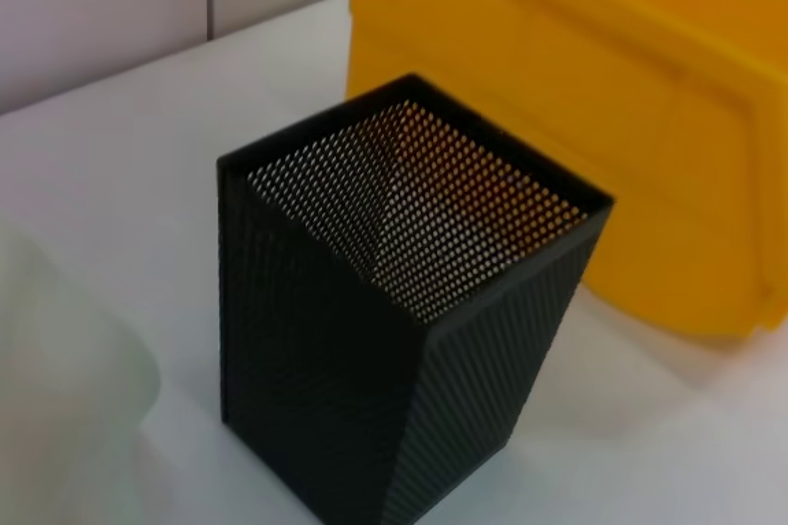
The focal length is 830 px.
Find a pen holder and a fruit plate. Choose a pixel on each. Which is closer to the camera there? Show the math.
Pen holder: pixel (404, 372), depth ≈ 18.8 cm
Fruit plate: pixel (7, 454), depth ≈ 25.6 cm
Depths: 18.8 < 25.6
Answer: pen holder
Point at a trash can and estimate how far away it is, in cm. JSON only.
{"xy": [624, 152], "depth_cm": 29.6}
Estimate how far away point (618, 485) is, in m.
0.285
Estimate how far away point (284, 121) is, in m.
0.408
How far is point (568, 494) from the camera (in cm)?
28.1
